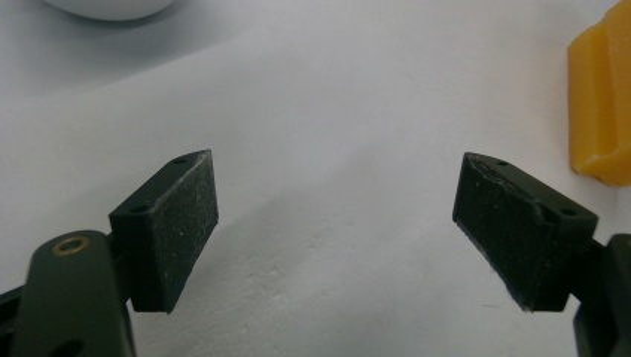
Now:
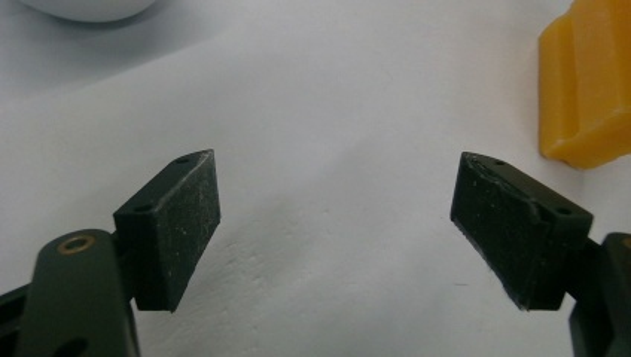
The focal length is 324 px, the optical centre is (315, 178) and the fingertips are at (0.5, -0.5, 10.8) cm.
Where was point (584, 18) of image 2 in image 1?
[619, 29]
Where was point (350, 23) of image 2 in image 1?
[374, 26]
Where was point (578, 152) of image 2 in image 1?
[614, 168]
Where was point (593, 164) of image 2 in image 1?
[628, 181]
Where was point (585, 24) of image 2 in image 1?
[621, 35]
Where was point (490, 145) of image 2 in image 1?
[518, 157]
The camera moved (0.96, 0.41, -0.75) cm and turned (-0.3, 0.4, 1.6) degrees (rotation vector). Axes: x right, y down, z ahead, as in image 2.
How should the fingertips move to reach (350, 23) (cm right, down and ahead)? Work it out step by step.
Same point in image 1: (374, 26)
Lens distortion: small
Corrected for the turn = (374, 26) rotated by (0.3, -0.4, -1.6) degrees = (368, 23)
Disparity in x = 368 - 350 = 18 px
Pixels from centre = 368 - 315 = 53 px
Depth = (focal length * move right - pixels from centre * move ahead) / disparity = (324 * 0.96 - 53 * (-0.75)) / 18 = (311.04 - (-39.75)) / 18 = 350.79 / 18 = 19.5 cm
Right of the camera = (x - centre x) * depth / focal length = (350 - 315) * 19.5 / 324 = 2.1 cm
Down from the camera = (y - centre y) * depth / focal length = (23 - 178) * 19.5 / 324 = -9.3 cm
From the fingertips = (right, down, depth) - fingertips = (2.1, -9.3, 19.5) - (0.5, -0.5, 10.8) = (1.6, -8.8, 8.7) cm
Would the fingertips close on that exact spot? no
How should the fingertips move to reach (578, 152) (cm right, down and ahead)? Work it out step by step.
Same point in image 1: (614, 168)
Lens distortion: small
Corrected for the turn = (614, 168) rotated by (0.3, -0.4, -1.6) degrees = (609, 158)
Disparity in x = 609 - 578 = 31 px
Pixels from centre = 609 - 315 = 294 px
Depth = (focal length * move right - pixels from centre * move ahead) / disparity = (324 * 0.96 - 294 * (-0.75)) / 31 = (311.04 - (-220.5)) / 31 = 531.54 / 31 = 17.1 cm
Right of the camera = (x - centre x) * depth / focal length = (578 - 315) * 17.1 / 324 = 13.9 cm
Down from the camera = (y - centre y) * depth / focal length = (152 - 178) * 17.1 / 324 = -1.4 cm
From the fingertips = (right, down, depth) - fingertips = (13.9, -1.4, 17.1) - (0.5, -0.5, 10.8) = (13.4, -0.9, 6.3) cm
Would the fingertips close on that exact spot? no
